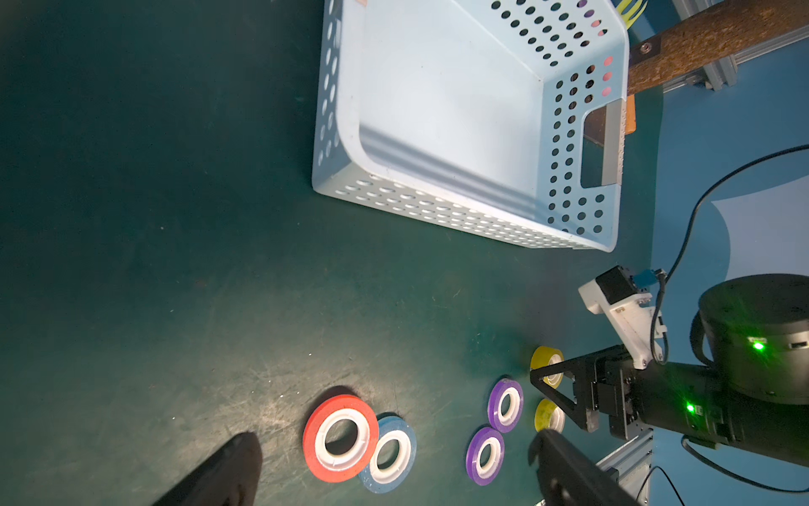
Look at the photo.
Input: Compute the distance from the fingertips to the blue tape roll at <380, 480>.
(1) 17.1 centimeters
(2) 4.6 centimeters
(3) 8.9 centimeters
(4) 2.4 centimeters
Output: (1) 17.1 centimeters
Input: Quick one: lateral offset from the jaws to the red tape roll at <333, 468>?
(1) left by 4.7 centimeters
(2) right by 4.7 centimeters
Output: (1) left by 4.7 centimeters
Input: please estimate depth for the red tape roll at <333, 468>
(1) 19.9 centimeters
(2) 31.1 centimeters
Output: (1) 19.9 centimeters
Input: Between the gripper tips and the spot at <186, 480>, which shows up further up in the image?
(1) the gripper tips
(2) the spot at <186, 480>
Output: (1) the gripper tips
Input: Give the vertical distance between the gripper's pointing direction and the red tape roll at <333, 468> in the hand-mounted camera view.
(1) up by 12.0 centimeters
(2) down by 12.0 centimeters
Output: (2) down by 12.0 centimeters
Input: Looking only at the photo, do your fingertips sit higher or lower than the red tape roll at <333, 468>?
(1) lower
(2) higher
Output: (2) higher
